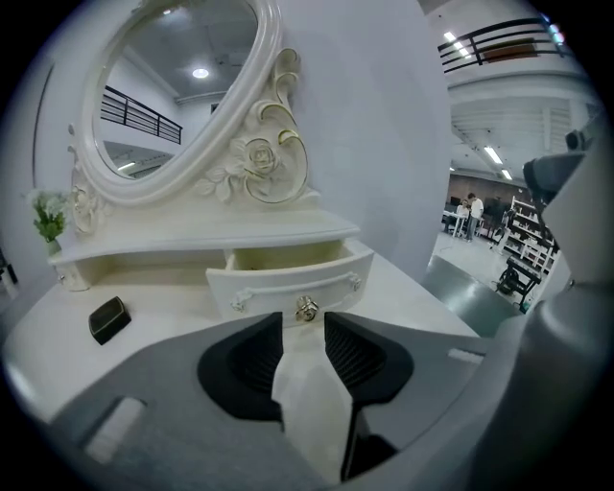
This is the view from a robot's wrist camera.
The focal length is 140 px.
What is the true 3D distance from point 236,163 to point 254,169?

1.5 inches.

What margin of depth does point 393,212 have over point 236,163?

6.6 inches.

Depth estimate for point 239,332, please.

2.7 inches.

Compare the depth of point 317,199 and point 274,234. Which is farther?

Point 317,199.

